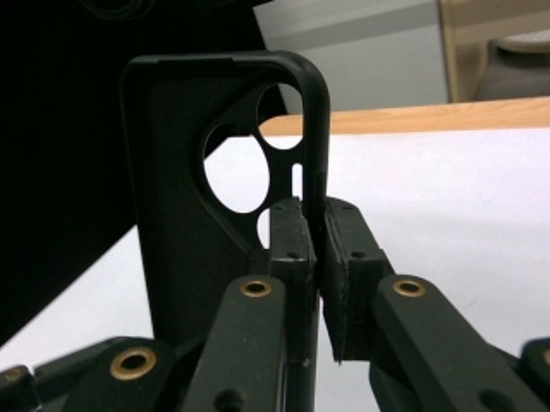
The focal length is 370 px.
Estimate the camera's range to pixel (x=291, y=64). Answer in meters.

0.09

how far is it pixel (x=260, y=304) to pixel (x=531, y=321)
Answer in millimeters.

204

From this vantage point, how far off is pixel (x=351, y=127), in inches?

19

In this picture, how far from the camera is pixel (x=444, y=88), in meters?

1.37

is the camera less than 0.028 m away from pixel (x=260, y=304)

No.

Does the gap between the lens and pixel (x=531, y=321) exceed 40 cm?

No.

